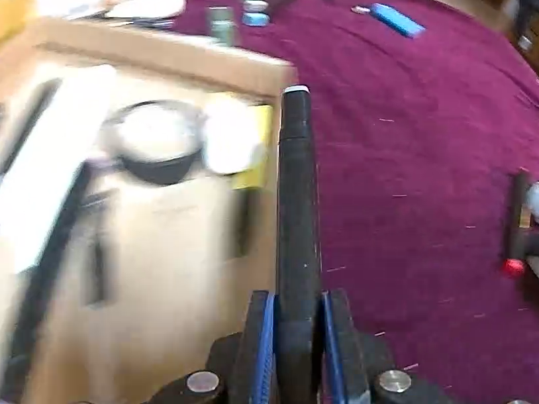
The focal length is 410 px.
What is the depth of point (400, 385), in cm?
7.1
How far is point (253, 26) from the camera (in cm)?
40.0
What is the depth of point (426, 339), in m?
0.220
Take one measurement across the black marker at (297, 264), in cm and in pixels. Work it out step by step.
Real size ≈ 1.2 cm
Opposite edges: (277, 264), (320, 264)
Size in the image = 320 - 277 = 43 px
